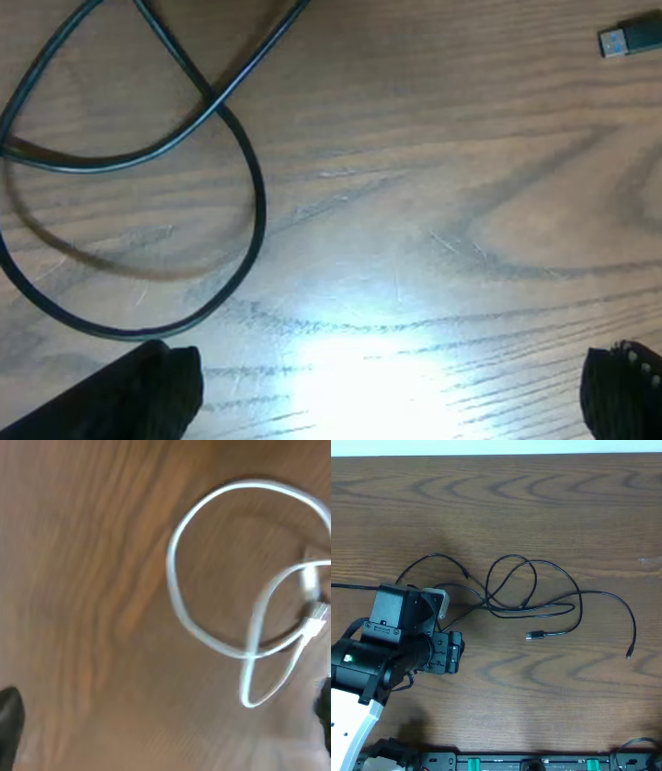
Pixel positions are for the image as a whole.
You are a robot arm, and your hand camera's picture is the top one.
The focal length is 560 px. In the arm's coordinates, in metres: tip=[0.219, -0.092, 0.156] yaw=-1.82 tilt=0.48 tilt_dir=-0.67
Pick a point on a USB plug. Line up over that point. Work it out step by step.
USB plug: at (643, 36)
Where the gripper would land: (319, 242)
Offset right in the picture ≈ 0.160 m
Offset up in the picture ≈ 0.103 m
Picture right, in the arm's axes = (cos(yaw), sin(yaw)) = (cos(-1.82), sin(-1.82)) = (-0.247, -0.969)
Picture up, in the arm's axes = (-sin(yaw), cos(yaw)) = (0.969, -0.247)
Move = offset right * picture right + offset up * picture up = 0.160 * (-0.247, -0.969) + 0.103 * (0.969, -0.247) = (0.060, -0.180) m
Goal = tip + move = (0.219, -0.092) + (0.060, -0.180) = (0.279, -0.272) m
Length of the move = sqrt(0.060^2 + (-0.180)^2) = 0.190 m
Lined up already (within 0.02 m)? 0.190 >= 0.02, so no
